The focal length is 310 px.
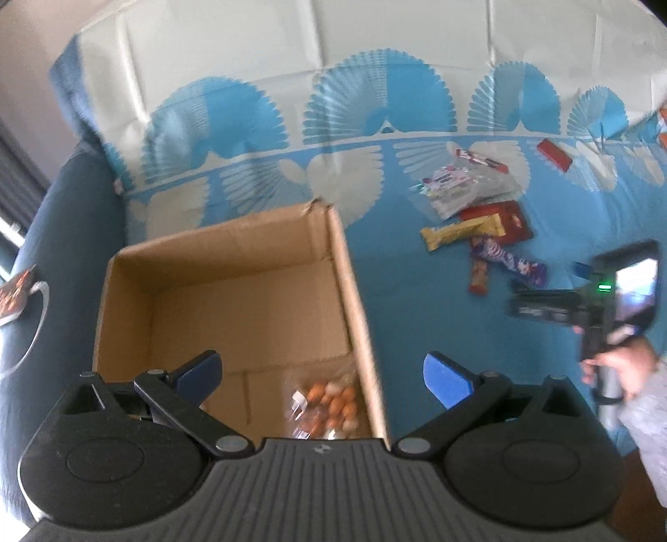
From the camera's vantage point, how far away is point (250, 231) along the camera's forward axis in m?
0.34

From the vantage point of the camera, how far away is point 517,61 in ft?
1.31

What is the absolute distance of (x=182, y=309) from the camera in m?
0.39

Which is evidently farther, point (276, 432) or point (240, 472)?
point (276, 432)

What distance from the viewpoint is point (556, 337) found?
333 mm

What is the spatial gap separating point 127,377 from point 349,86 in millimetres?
532

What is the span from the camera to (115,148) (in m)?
0.44

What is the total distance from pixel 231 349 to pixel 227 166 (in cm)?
31.0

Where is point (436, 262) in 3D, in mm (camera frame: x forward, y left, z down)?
(413, -153, -24)

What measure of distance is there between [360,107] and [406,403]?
1.471 feet

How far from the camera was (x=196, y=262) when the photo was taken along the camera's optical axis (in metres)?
0.37

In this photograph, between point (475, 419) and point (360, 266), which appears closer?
point (475, 419)

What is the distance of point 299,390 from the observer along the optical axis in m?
0.32

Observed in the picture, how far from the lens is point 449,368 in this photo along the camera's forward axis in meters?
0.11

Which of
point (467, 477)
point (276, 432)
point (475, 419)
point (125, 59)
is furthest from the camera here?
point (125, 59)

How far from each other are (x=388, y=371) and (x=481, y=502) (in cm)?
32.7

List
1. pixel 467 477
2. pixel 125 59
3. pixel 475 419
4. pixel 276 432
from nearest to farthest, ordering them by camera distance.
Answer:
pixel 467 477
pixel 475 419
pixel 276 432
pixel 125 59

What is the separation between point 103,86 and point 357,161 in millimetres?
487

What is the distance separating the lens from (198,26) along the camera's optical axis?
1.107ft

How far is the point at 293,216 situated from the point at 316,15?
34.5 cm

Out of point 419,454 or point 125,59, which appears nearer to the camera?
point 419,454

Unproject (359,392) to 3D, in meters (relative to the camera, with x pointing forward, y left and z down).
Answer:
(0.310, -0.035, 0.119)

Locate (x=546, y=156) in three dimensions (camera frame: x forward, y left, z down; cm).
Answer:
(47.8, -44.8, -24.9)
